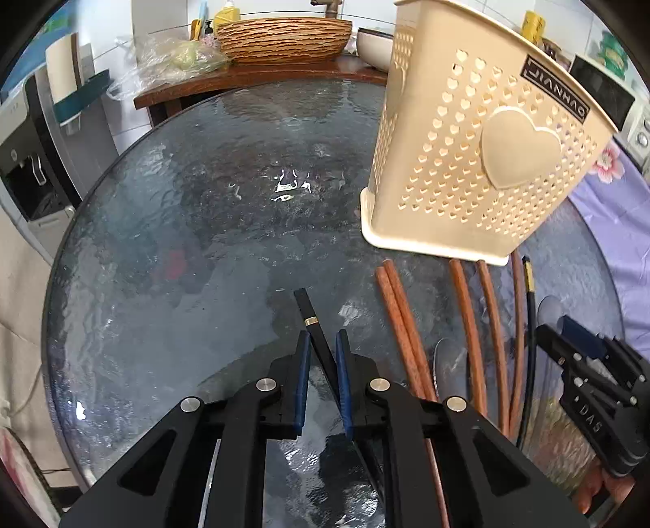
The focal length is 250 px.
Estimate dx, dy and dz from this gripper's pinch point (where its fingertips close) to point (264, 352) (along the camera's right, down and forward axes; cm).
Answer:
(-3.2, 0.8, -0.3)

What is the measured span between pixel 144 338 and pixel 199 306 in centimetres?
4.4

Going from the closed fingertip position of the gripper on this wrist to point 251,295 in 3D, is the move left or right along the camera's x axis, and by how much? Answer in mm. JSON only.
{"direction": "left", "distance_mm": 43}

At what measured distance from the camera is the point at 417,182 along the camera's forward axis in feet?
0.397

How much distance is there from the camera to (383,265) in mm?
157

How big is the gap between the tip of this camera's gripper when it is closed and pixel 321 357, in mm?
11

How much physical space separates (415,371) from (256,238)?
0.430 ft

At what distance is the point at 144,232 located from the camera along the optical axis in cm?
16.2

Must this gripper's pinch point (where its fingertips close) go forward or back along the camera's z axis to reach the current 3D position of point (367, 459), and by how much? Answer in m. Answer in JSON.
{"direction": "back", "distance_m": 0.033}

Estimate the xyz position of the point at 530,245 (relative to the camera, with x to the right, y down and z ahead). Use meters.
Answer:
(0.218, -0.030, 0.197)

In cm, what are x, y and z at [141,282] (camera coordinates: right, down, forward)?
(-12.7, 0.6, 13.9)

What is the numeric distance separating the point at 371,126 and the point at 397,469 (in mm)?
341

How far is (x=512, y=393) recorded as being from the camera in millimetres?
115

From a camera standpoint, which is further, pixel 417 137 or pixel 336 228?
pixel 336 228

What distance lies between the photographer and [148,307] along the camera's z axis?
0.131m

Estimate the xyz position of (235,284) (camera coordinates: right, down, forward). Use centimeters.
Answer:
(-5.5, 0.7, 14.6)

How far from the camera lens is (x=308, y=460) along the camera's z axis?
99mm

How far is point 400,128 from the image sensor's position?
9.9 cm

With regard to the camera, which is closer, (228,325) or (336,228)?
(228,325)

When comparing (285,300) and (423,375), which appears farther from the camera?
(285,300)

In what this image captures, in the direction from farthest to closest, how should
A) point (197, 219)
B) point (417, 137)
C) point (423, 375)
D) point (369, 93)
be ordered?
point (369, 93) > point (197, 219) > point (423, 375) > point (417, 137)

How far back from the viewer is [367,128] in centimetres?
27.7

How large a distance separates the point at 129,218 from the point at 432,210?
240mm

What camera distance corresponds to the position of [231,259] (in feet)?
0.511

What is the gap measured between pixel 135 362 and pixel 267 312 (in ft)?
0.300

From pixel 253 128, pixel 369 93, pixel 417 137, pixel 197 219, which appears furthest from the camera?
pixel 369 93
